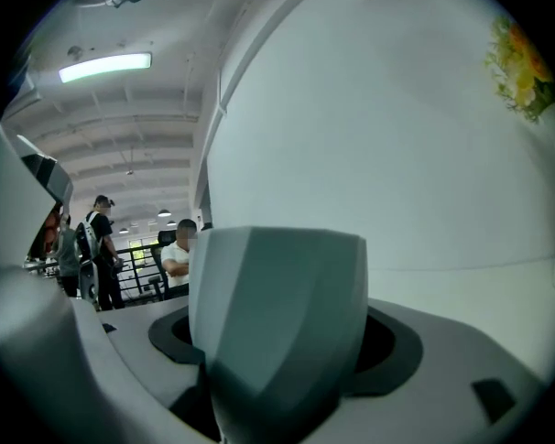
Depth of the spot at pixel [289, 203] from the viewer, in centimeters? approximately 57.3 cm
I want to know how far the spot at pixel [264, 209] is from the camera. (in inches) approximately 29.2 in
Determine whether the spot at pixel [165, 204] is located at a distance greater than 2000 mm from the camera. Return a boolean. true
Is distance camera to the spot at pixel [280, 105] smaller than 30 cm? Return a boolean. false
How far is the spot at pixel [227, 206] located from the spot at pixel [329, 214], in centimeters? approximately 104.1 cm
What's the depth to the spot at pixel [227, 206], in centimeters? approximately 124.7 cm
